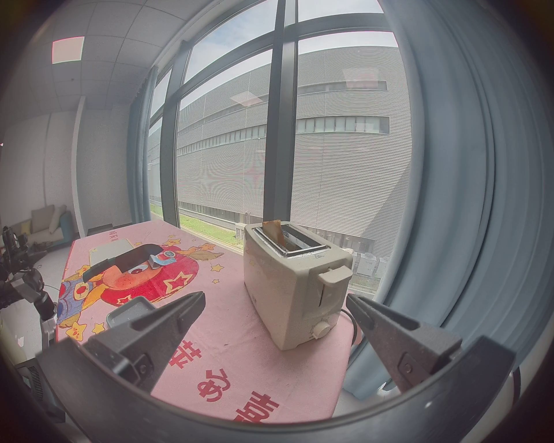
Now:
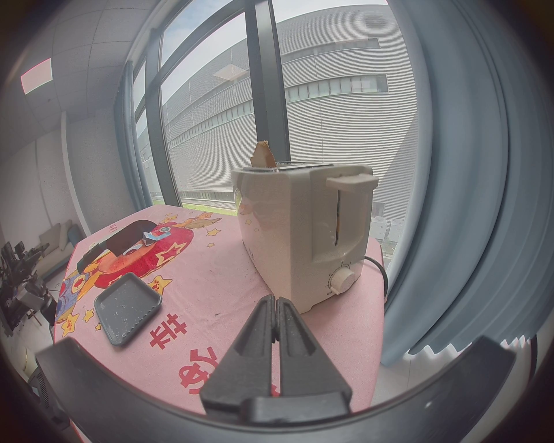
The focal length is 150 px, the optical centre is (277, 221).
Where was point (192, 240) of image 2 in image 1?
[198, 272]
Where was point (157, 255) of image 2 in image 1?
[165, 282]
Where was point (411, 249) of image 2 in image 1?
[387, 298]
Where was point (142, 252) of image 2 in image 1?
[149, 275]
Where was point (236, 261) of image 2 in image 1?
[239, 301]
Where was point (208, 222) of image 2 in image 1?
[211, 255]
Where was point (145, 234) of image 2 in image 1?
[152, 257]
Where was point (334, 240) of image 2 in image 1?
[318, 303]
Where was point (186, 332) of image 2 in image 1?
[201, 356]
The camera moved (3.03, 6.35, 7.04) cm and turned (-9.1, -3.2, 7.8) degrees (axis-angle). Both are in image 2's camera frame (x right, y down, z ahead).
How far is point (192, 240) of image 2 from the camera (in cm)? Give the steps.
In image 1: (198, 272)
Lens distortion: too large to triangulate
Estimated depth ≈ 36.1 cm
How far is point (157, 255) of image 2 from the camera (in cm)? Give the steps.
In image 1: (165, 282)
Lens distortion: too large to triangulate
Estimated depth ≈ 30.4 cm
